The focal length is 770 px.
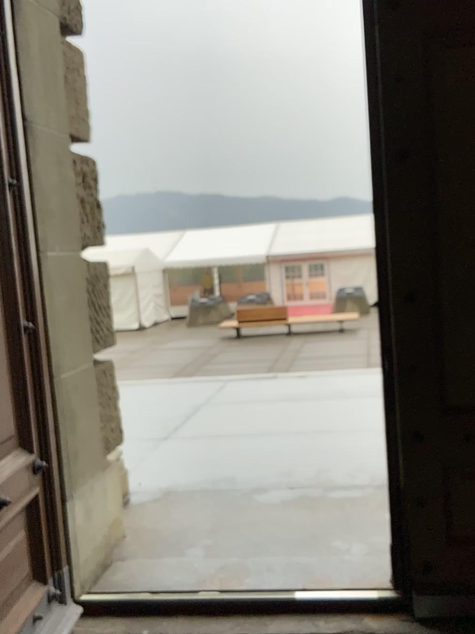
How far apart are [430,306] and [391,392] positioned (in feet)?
1.18

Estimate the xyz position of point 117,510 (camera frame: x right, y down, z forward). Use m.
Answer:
(-0.63, 1.01, 4.03)

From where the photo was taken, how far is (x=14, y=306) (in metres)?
2.79

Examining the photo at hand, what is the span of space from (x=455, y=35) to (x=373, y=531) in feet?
7.41

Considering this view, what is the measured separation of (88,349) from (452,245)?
176cm

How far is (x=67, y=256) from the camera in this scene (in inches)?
131

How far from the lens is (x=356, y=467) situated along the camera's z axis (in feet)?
15.7

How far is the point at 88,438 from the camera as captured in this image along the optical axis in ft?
11.8

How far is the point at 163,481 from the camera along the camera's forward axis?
4843 millimetres

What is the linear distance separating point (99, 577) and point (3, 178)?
179 cm

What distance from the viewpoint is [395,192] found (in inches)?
109

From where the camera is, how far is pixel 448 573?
288 cm

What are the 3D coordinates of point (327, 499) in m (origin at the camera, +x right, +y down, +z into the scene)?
(0.50, 1.01, 4.21)

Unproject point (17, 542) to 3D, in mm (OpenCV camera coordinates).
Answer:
(-758, 776, 2652)

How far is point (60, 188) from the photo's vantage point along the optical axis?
10.8ft

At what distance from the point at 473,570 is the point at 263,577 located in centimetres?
89

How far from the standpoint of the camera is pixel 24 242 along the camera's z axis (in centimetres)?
289
